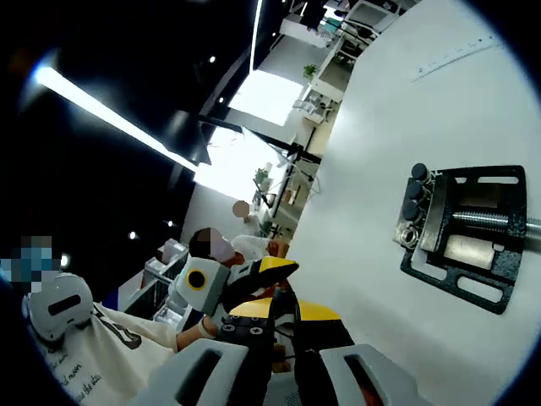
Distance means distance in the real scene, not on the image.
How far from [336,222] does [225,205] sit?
12.184 ft

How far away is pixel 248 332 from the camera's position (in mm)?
70

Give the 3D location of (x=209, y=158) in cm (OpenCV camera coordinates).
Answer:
(-37.1, -30.0, 87.8)

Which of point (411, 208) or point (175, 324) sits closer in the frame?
point (411, 208)

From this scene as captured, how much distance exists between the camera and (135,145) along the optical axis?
6.017ft

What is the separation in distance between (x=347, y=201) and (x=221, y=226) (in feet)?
12.51

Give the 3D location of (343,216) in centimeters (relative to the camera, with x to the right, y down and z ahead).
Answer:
(14.3, 0.5, 37.6)

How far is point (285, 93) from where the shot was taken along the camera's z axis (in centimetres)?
371.1

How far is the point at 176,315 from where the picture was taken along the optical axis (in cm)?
143.7

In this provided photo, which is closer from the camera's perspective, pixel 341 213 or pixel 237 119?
pixel 341 213

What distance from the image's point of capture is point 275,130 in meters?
3.91

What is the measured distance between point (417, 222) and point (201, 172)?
4142 mm

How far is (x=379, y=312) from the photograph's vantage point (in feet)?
0.60

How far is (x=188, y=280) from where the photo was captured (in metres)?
0.20

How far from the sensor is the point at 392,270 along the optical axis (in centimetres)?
19.3

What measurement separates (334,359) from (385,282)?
19.9 centimetres

